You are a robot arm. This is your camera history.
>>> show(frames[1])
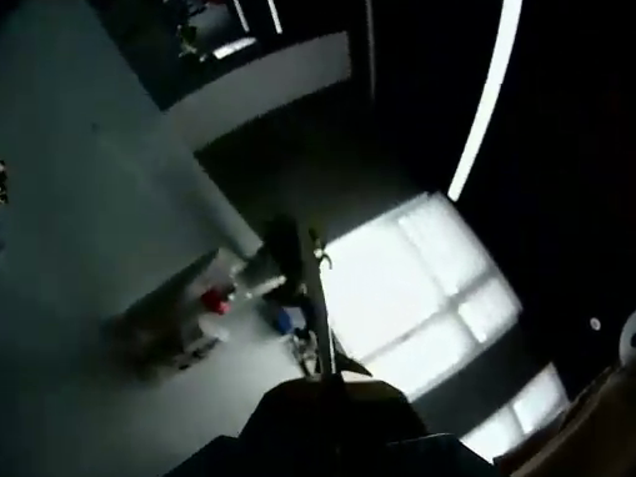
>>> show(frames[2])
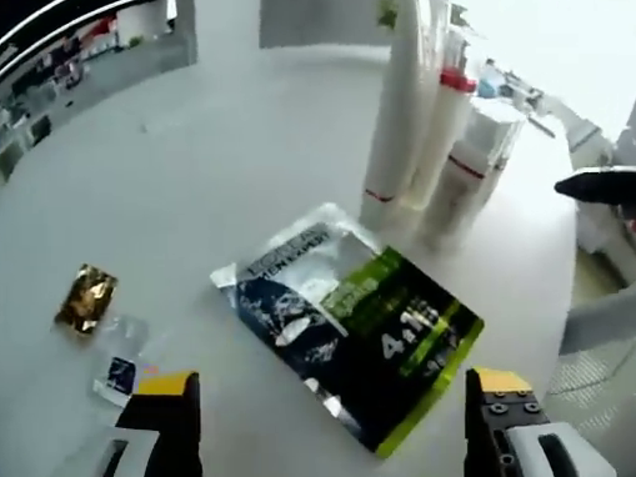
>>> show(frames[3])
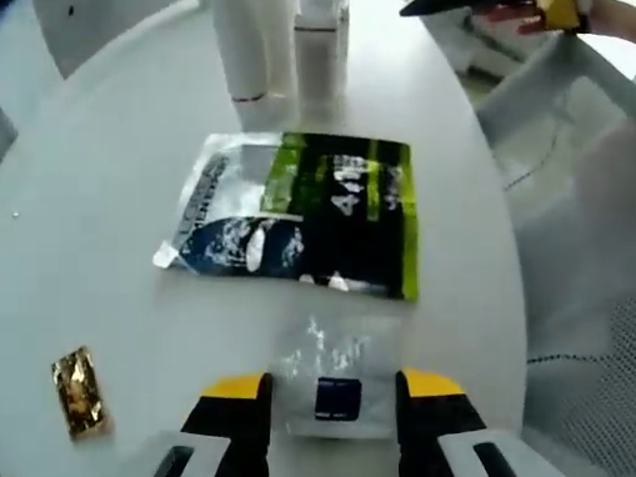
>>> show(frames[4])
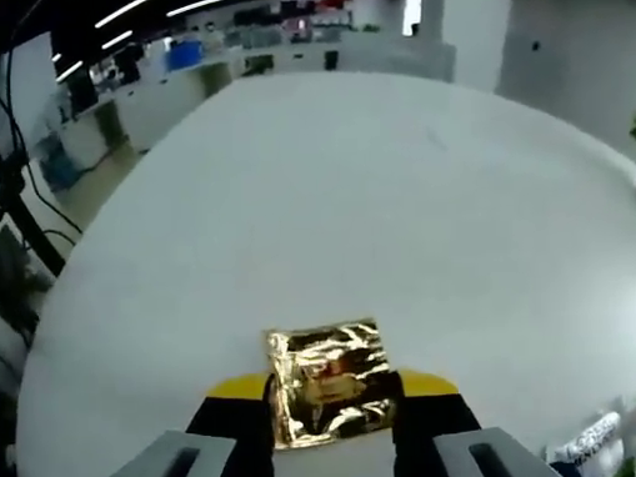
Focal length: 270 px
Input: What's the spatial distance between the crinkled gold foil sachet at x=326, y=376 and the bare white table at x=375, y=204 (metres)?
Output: I get 0.15 m.
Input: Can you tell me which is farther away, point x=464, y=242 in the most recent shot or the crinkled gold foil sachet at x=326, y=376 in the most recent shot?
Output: I'd go with point x=464, y=242 in the most recent shot.
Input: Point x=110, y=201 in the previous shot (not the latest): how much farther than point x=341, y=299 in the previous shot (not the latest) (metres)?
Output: About 0.04 m further away.
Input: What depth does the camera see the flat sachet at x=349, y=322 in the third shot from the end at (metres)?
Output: Approximately 0.15 m.
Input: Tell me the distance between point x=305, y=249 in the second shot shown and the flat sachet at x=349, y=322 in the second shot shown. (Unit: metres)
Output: They're about 0.06 m apart.
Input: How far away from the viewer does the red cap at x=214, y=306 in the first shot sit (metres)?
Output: 0.29 m, roughly.
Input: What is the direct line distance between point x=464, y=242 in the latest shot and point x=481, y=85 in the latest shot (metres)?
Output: About 2.71 m apart.
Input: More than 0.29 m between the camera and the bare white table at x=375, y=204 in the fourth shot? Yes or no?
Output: no
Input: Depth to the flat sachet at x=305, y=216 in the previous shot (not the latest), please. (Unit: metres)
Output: Looks like 0.15 m.
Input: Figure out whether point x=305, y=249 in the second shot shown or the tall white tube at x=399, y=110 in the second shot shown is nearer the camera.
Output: The tall white tube at x=399, y=110 in the second shot shown is closer to the camera.
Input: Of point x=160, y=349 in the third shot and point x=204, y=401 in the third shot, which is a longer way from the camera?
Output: Probably point x=160, y=349 in the third shot.
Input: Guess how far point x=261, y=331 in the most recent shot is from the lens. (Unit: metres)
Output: Looks like 0.14 m.
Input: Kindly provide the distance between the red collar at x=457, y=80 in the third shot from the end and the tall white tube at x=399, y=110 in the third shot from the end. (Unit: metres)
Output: Straight line: 0.06 m.
